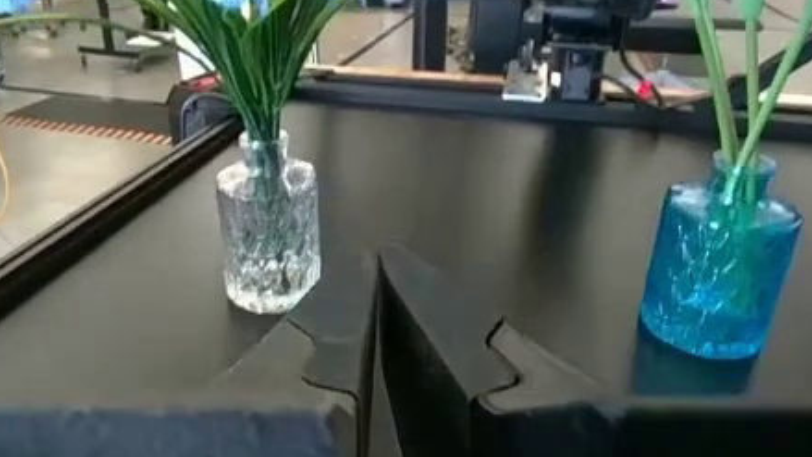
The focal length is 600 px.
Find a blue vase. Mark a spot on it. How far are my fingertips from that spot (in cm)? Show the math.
Where the fingertips would meet: at (377, 269), depth: about 11.0 cm
Blue vase: at (729, 230), depth: about 30.4 cm
Forward = object depth - fingertip depth = 30.4 - 11.0 = 19.4 cm
Right of the fingertips: about 19.9 cm
Down from the fingertips: about 1.4 cm
Straight-line distance = sqrt(forward^2 + right^2 + down^2) = sqrt(19.4^2 + 19.9^2 + 1.4^2) = 27.8 cm
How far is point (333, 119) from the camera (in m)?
0.720
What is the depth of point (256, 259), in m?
0.369
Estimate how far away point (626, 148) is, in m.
0.612
